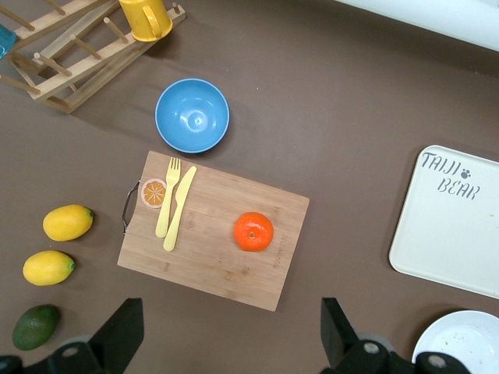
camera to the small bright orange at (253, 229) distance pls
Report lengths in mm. It's about 538 mm away.
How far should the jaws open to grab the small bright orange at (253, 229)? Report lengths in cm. My estimate is 7.1 cm.
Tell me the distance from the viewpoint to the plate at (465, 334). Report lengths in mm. About 610 mm.
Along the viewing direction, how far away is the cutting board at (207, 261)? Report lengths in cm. The cutting board at (207, 261) sits about 59.6 cm away.
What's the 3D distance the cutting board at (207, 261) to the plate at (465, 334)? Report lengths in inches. I get 21.5 in.
